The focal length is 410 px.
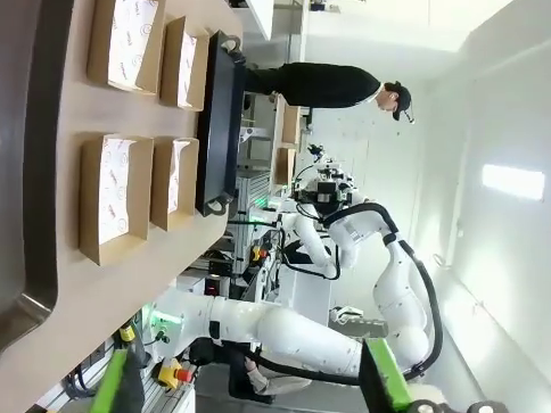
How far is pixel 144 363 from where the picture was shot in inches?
35.74

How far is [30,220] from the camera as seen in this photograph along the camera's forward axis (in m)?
0.328

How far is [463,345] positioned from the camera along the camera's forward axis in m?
3.338

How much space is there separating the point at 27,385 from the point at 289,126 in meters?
2.329

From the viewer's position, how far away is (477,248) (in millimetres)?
3416

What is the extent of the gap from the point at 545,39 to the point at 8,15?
3.348m

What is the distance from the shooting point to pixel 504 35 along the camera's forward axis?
309.3 cm

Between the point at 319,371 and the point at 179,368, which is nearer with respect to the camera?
the point at 319,371

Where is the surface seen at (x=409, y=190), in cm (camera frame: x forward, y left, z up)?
(487.2, -163.6, 19.9)

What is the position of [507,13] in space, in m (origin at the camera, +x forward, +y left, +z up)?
(3.038, -2.099, 1.750)

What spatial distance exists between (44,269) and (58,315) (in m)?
0.083

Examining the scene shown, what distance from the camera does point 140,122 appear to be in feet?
1.847

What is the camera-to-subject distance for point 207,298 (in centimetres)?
107.7

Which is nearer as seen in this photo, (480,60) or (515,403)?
(515,403)

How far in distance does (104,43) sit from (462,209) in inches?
155.69

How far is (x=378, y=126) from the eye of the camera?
186.50 inches

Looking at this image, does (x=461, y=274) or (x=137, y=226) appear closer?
(x=137, y=226)

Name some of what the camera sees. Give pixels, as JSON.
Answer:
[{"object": "black tray", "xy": [219, 118]}, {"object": "boxes", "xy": [121, 15]}]
